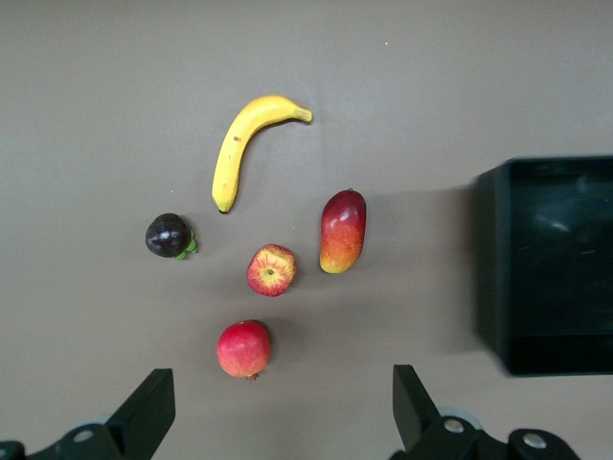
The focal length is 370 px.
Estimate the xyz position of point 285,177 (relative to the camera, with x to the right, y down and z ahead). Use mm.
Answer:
(-35, -83, 550)

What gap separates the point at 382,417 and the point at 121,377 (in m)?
0.430

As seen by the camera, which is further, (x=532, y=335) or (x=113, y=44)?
(x=532, y=335)

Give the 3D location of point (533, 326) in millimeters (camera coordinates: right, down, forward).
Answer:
(346, 143, 570)

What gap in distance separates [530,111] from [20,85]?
0.735 meters

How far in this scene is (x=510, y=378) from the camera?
0.605 meters

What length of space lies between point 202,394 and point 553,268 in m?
0.581

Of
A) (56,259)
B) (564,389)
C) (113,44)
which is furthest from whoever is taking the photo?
(564,389)

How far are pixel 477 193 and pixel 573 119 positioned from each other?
0.580 ft

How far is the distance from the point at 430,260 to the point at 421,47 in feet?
1.021

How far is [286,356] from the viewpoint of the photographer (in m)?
0.591

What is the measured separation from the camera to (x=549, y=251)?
55.2cm

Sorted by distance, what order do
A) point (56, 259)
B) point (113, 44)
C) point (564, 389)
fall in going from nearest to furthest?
point (113, 44) → point (56, 259) → point (564, 389)

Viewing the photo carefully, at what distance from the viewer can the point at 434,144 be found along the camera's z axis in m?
0.547

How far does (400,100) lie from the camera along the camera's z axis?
1.760ft

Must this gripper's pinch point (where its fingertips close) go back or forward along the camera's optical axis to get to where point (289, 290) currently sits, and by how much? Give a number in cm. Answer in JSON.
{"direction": "forward", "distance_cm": 41.1}

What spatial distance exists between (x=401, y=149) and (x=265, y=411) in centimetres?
46.7

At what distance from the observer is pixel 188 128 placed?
53.6 cm

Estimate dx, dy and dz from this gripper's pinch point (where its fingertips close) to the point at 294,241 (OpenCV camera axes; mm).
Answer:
(-12, -52, 400)

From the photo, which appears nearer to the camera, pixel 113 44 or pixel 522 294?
pixel 113 44

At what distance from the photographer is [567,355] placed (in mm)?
514

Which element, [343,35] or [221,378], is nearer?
[343,35]

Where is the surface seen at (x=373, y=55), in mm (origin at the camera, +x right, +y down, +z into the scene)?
(91, -255, 526)

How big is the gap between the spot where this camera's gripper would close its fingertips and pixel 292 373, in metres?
0.461

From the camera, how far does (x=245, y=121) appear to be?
50.3cm

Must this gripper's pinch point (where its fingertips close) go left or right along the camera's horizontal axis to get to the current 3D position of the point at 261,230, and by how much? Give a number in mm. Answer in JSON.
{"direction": "left", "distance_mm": 61}

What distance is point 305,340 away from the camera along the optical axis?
1.930ft
